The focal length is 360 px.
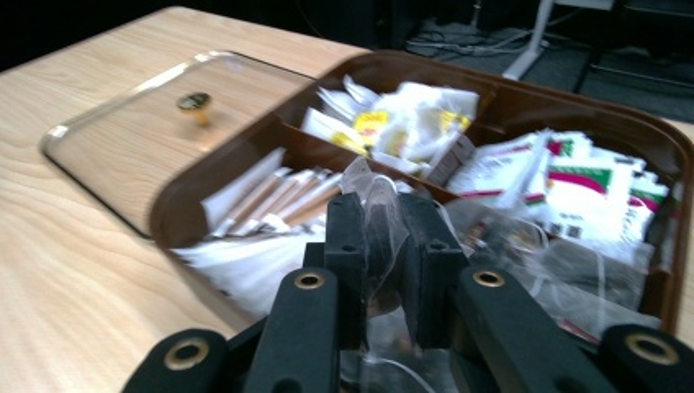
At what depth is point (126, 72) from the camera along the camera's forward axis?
47.2cm

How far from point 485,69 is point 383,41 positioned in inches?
21.16

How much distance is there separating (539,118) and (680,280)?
0.16 metres

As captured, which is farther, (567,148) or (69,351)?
(567,148)

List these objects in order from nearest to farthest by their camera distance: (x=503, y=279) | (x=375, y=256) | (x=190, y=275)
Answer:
(x=503, y=279)
(x=375, y=256)
(x=190, y=275)

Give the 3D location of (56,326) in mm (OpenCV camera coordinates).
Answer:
(-185, 83, 225)

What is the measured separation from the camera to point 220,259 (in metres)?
0.19

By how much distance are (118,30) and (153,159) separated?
394mm

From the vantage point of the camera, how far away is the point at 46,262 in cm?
26.1

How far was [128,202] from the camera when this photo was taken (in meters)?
0.30

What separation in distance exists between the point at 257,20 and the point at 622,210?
171.7 cm

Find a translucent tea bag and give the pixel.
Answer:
(377, 215)

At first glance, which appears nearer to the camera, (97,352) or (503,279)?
(503,279)

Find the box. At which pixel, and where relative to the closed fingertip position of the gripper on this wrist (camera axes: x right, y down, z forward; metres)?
(270, 115), offset (-0.065, -0.067, 0.154)

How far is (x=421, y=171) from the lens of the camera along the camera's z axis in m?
0.24

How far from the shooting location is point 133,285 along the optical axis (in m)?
0.24

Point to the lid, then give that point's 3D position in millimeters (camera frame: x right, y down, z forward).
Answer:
[123, 138], at (-230, -60, 366)

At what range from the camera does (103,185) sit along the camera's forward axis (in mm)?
316

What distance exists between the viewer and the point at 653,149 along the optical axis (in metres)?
0.24

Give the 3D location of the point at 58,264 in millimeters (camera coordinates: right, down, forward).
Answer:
(-212, 50, 259)
